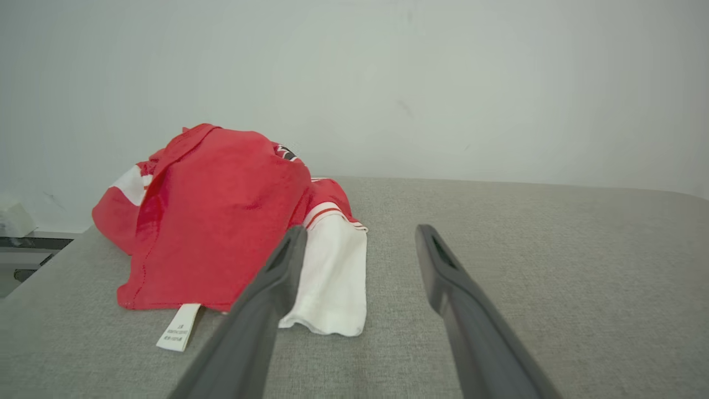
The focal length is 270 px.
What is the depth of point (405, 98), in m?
0.555
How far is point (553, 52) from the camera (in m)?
0.516
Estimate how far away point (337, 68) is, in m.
0.522
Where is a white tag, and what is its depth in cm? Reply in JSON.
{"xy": [175, 336], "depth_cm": 17.9}
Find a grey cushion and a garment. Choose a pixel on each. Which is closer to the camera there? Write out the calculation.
Grey cushion: at (584, 258), depth ~ 25.1 cm
Garment: at (198, 212), depth ~ 20.8 cm
Comparison: 20.8 < 25.1
Closer: garment
